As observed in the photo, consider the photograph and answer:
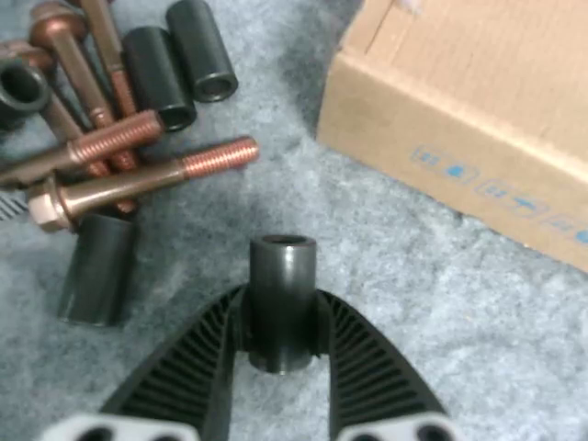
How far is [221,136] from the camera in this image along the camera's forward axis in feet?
0.495

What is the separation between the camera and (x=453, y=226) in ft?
0.480

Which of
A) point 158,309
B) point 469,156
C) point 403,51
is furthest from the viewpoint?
point 403,51

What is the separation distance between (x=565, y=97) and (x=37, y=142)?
0.197m

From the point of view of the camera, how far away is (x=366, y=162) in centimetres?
14.4

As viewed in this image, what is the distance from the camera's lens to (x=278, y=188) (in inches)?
5.79

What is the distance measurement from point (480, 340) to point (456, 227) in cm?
3.9

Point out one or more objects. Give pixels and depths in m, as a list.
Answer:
- black sleeve [281, 276]: 0.110 m
- cardboard box [460, 119]: 0.101 m

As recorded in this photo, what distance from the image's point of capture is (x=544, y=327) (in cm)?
14.0

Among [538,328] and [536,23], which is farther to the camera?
[536,23]

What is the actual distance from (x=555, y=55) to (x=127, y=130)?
16.4 cm

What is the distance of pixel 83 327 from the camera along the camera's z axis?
0.438 ft

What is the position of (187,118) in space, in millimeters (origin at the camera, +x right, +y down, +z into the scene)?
(-41, -36, 145)

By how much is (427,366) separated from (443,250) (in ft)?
0.128

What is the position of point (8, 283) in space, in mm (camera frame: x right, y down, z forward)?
(-97, 20, 136)

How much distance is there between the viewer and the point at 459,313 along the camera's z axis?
0.140 meters

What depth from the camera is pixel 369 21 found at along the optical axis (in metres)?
0.113

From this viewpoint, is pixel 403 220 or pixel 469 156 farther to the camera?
pixel 403 220
